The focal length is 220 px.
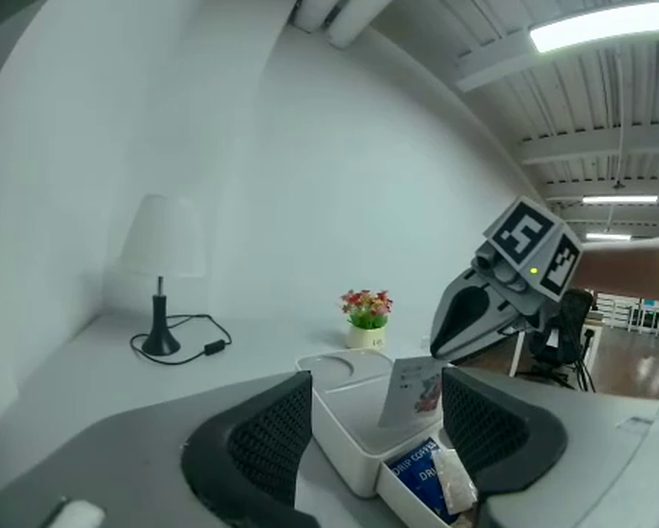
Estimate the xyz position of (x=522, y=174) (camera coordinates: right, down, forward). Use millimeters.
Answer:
(2626, -1253, 2187)

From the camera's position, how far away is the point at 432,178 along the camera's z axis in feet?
4.698

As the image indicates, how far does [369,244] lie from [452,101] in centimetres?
157.3

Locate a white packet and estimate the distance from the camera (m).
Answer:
(410,390), 0.226 m

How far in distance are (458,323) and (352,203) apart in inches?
40.11

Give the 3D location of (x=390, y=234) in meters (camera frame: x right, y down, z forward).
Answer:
(0.371, -0.185, 1.310)

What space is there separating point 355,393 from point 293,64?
142.5cm

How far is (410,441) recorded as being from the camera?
8.54 inches

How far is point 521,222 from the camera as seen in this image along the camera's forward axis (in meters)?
0.164

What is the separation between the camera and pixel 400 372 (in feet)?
0.709

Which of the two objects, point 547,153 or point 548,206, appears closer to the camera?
point 547,153

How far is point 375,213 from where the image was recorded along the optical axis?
1.248 m

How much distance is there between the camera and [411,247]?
140.6 cm

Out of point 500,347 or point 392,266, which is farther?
point 500,347

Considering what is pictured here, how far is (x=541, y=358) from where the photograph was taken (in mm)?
1306

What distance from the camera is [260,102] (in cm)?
90.3

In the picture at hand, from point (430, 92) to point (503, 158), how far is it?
1.388 metres

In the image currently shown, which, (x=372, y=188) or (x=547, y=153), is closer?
(x=372, y=188)
